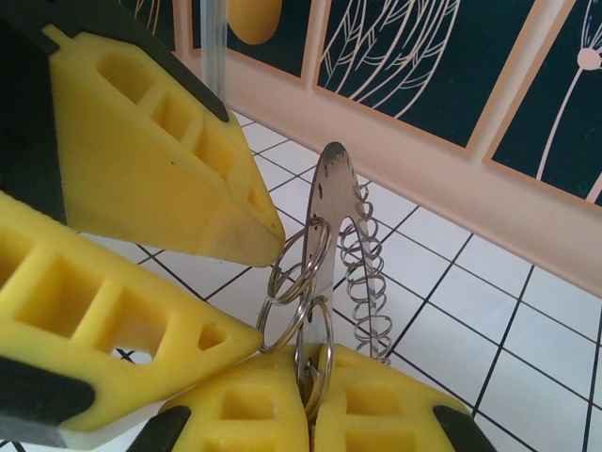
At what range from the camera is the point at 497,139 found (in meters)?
0.567

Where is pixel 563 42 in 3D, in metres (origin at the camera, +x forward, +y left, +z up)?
(0.471, -0.337, 0.239)

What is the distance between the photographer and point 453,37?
1.787ft

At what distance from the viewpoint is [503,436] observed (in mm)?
362

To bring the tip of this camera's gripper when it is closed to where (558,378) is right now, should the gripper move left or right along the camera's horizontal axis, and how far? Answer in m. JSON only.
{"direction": "right", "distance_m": 0.294}

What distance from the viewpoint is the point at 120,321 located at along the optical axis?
64mm

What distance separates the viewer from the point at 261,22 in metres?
0.742

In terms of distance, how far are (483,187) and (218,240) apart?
2.000ft

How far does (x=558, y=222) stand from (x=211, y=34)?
75.9 centimetres

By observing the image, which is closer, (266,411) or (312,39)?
(266,411)

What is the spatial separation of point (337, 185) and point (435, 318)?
403mm

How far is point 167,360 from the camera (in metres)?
0.062

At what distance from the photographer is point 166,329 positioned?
0.066 meters

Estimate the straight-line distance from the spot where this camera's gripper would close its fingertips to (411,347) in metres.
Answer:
0.369

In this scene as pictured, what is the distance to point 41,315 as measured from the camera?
0.184ft

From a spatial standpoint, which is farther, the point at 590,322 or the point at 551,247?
the point at 551,247

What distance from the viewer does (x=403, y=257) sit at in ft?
1.784

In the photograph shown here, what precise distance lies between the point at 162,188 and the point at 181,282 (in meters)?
0.385

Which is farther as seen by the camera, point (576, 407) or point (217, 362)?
point (576, 407)

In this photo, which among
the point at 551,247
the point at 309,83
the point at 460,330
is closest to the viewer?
the point at 460,330

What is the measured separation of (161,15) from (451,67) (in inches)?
21.75

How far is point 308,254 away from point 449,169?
61.2cm

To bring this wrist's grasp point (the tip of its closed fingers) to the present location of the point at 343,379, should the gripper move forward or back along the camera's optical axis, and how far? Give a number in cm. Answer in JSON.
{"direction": "back", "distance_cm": 2.0}

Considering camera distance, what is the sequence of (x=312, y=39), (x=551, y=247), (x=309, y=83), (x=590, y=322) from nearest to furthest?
(x=590, y=322) → (x=551, y=247) → (x=312, y=39) → (x=309, y=83)

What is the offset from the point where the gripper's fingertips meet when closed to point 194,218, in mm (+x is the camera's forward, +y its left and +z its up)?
(0, 29, 37)

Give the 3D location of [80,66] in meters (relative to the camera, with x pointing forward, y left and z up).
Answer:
(0.071, 0.042, 0.031)

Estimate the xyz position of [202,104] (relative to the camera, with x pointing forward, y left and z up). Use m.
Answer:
(0.092, 0.024, 0.031)
